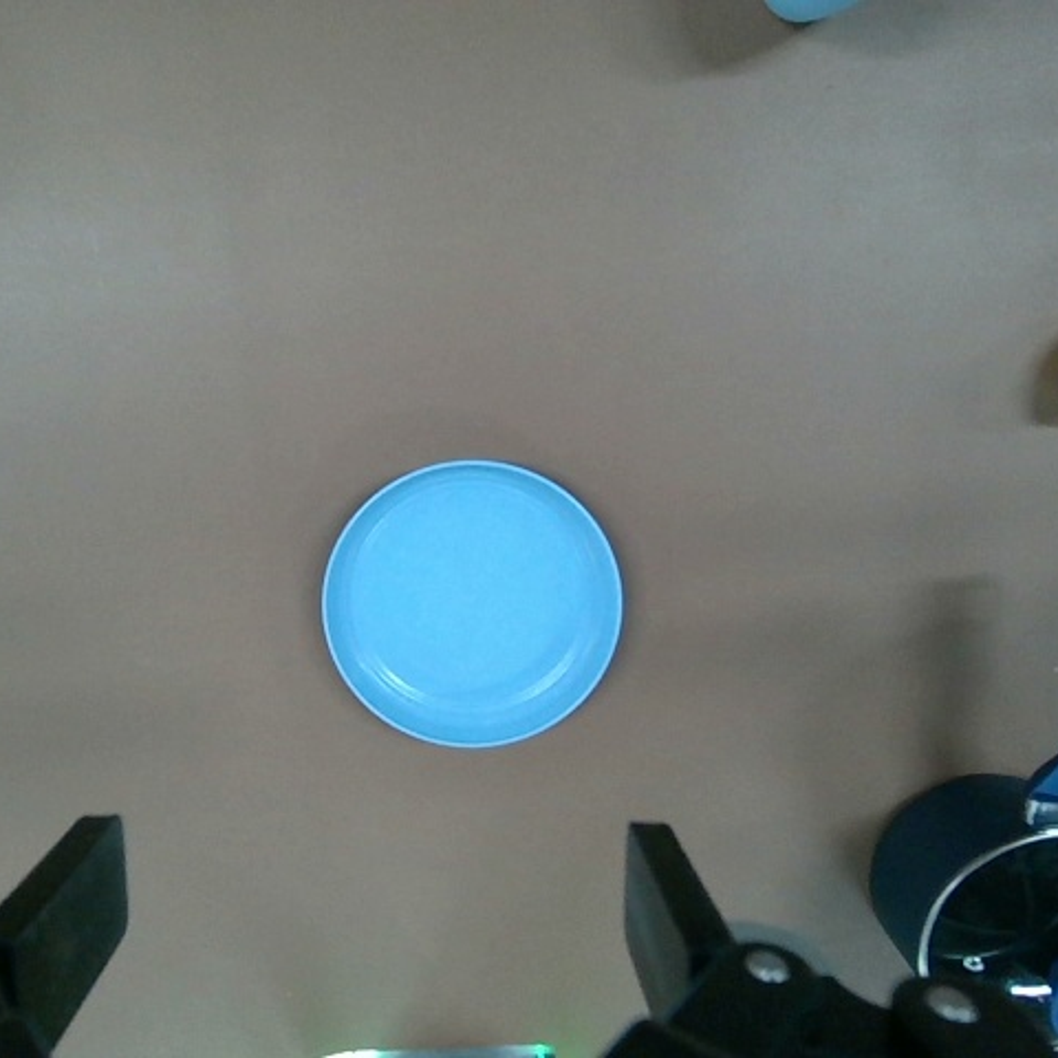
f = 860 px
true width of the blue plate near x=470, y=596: 7.8 in
